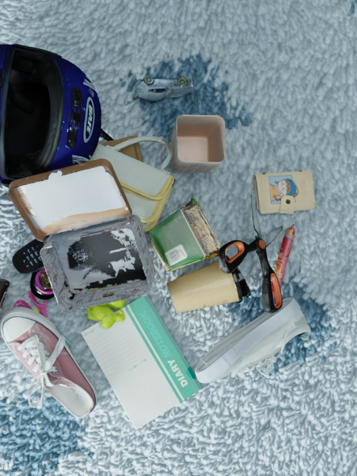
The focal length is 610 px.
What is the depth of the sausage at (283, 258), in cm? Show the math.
Edge pixels: (293, 225), (278, 283)
Physical span parallel to the image plane ≈ 11.7 cm
Apparent span = √((293 - 278)² + (283 - 225)²) = 60 px
Distance from the camera = focal length × physical span / apparent span = 610 × 11.7 / 60 = 119.0 cm
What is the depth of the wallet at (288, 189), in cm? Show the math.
Edge pixels: (255, 192), (314, 192)
Physical span parallel to the image plane ≈ 11.7 cm
Apparent span = 314 - 255 = 59 px
Distance from the camera = focal length × physical span / apparent span = 610 × 11.7 / 59 = 121.0 cm
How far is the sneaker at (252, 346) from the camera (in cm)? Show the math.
Edge pixels: (198, 381), (302, 312)
Physical span parallel to the image plane ≈ 23.2 cm
Apparent span = √((302 - 198)² + (381 - 312)²) = 125 px
Distance from the camera = focal length × physical span / apparent span = 610 × 23.2 / 125 = 113.2 cm
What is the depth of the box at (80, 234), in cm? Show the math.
Edge pixels: (57, 170), (116, 301)
Physical span parallel to the image plane ≈ 24.4 cm
Apparent span = √((116 - 57)² + (301 - 170)²) = 144 px
Distance from the camera = focal length × physical span / apparent span = 610 × 24.4 / 144 = 103.4 cm
